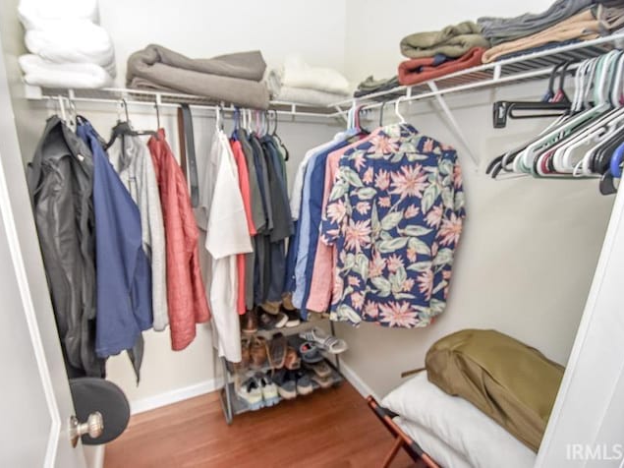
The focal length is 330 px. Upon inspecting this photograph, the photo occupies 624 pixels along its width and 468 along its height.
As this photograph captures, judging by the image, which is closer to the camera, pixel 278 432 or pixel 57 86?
pixel 57 86

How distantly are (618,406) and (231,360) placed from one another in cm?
144

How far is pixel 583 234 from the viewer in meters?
0.96

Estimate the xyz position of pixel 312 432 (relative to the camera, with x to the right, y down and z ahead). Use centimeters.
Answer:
(1, 105, 174)

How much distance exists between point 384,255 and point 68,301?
1066 mm

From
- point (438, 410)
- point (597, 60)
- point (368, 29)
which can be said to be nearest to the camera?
point (597, 60)

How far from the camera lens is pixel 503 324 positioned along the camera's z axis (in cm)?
123

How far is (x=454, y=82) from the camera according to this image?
1.12 metres

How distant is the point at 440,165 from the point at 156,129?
4.20 ft

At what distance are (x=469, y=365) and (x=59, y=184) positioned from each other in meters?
1.33

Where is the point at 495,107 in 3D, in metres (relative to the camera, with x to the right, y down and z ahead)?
(0.43, -0.29, 0.76)

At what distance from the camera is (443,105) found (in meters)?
1.14

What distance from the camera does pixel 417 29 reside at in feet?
4.76

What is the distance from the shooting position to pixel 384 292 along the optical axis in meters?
1.30

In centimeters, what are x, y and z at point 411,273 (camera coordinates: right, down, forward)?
(39, 15, 128)

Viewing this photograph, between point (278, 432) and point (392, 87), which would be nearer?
point (392, 87)

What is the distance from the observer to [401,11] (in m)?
1.51

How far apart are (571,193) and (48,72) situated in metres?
1.74

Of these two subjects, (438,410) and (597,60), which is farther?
(438,410)

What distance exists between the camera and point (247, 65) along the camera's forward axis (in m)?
1.46

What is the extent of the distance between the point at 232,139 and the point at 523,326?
1363 mm

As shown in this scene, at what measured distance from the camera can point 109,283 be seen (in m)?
1.07

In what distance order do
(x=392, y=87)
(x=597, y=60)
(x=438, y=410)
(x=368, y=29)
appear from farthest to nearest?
(x=368, y=29), (x=392, y=87), (x=438, y=410), (x=597, y=60)
